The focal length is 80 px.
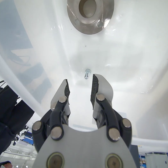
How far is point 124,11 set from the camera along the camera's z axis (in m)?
0.085

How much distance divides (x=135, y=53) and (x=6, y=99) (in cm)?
93.4

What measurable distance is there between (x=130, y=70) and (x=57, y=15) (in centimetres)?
14.7

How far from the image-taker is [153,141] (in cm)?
10.8

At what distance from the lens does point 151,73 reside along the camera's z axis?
13.1 cm

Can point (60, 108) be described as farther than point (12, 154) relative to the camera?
No

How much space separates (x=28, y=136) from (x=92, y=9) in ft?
19.433

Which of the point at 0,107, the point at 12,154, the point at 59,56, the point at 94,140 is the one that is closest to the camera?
the point at 94,140

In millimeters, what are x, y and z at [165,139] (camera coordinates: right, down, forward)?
(123, 84, 103)

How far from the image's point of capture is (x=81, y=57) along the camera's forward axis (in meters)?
0.142

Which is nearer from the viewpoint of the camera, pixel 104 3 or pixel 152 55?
pixel 104 3

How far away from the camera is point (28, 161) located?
3.835 metres

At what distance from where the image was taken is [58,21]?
108 millimetres

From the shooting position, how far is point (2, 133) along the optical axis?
1.755 ft

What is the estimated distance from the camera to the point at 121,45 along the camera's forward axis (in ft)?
0.369

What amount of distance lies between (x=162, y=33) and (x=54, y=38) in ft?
0.529

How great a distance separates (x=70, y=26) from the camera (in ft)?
0.360

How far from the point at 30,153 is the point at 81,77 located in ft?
19.827

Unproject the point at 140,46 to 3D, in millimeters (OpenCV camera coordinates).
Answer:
(85, -56, 107)

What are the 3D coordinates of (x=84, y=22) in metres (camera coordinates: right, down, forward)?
(0.000, -0.074, 0.088)

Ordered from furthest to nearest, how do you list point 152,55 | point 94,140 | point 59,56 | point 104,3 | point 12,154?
point 12,154 > point 59,56 > point 152,55 > point 104,3 > point 94,140

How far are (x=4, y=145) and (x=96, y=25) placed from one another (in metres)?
0.922

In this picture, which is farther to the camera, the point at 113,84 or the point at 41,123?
the point at 113,84
